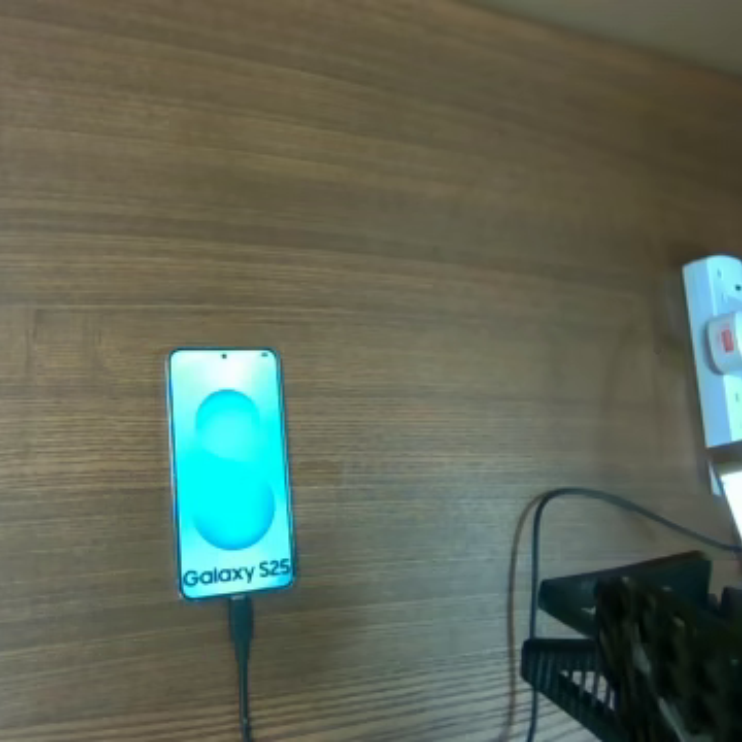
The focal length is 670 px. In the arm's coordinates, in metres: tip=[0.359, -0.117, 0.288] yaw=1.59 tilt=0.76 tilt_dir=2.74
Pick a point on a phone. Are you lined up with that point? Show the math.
Phone: at (225, 380)
Spot straight below the gripper: (105, 545)
Error right in the image ~ 0.064 m
Error up in the image ~ 0.098 m
Image right, in the arm's axes = (cos(yaw), sin(yaw)) = (cos(1.59), sin(1.59)) = (-0.019, 1.000)
Image up, in the arm's axes = (-sin(yaw), cos(yaw)) = (-1.000, -0.019)
Move = error right * image right + error up * image up = 0.064 * (-0.019, 1.000) + 0.098 * (-1.000, -0.019) = (-0.099, 0.062) m
New position = tip + move = (0.359, -0.117) + (-0.099, 0.062) = (0.260, -0.055) m
Length of the move = sqrt((-0.099)**2 + 0.062**2) = 0.117 m
Lined up (within 0.02 m)? 0.117 >= 0.02, so no
